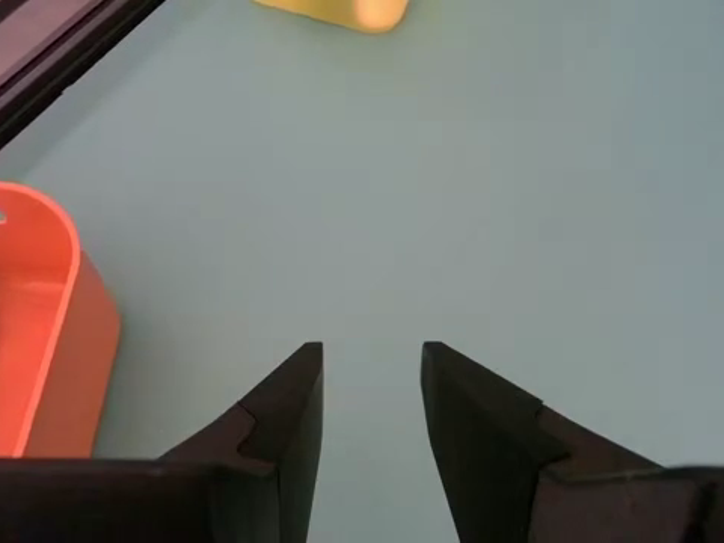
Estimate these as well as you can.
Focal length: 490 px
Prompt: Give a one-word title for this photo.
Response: Gripper

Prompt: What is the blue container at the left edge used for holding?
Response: It's orange-red, not blue, and its use isn't shown.

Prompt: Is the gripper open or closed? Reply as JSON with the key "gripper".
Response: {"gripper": "open"}

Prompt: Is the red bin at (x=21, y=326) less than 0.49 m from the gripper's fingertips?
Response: Yes.

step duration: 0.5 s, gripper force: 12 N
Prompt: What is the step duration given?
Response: The step duration is 0.5 s.

